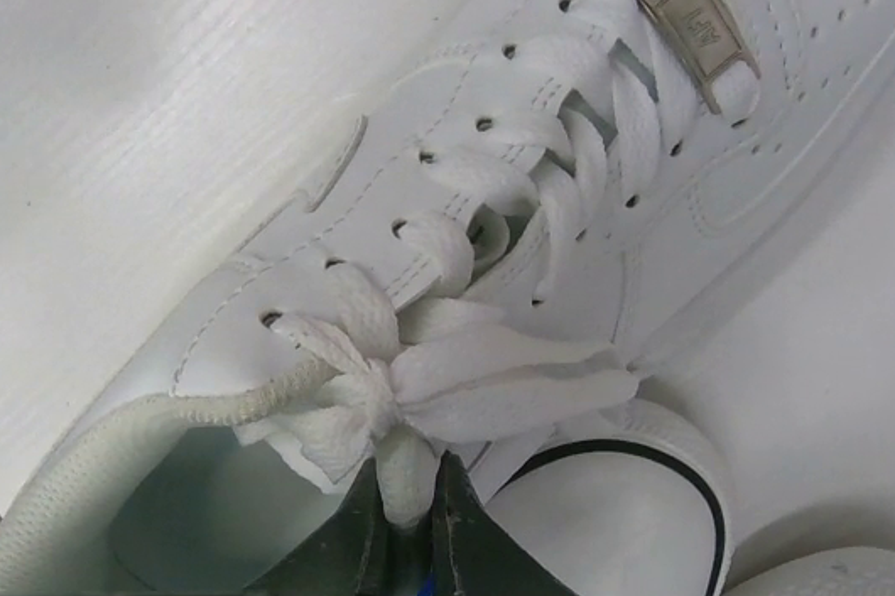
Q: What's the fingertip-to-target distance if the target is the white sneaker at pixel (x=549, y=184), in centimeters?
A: Approximately 6.9 centimeters
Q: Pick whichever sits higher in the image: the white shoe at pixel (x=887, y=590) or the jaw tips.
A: The jaw tips
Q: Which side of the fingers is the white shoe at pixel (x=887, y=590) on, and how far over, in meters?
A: 0.129 meters right
